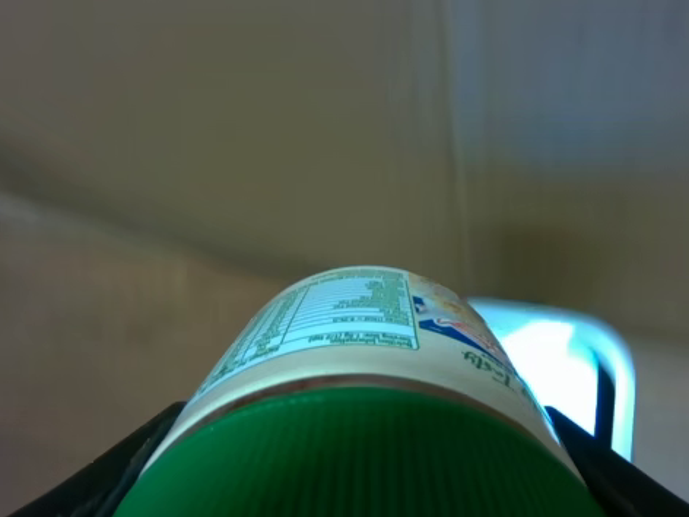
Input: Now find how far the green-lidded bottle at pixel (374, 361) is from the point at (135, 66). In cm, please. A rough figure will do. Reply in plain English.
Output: Best guess: 25 cm.
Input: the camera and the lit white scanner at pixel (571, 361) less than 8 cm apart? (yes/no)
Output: no
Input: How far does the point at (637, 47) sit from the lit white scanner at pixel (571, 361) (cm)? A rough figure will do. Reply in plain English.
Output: Around 12 cm, point to point.
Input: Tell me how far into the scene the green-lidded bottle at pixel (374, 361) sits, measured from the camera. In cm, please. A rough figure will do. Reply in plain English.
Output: Approximately 7 cm.
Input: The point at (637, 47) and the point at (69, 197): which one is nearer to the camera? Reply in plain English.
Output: Closer: the point at (637, 47)
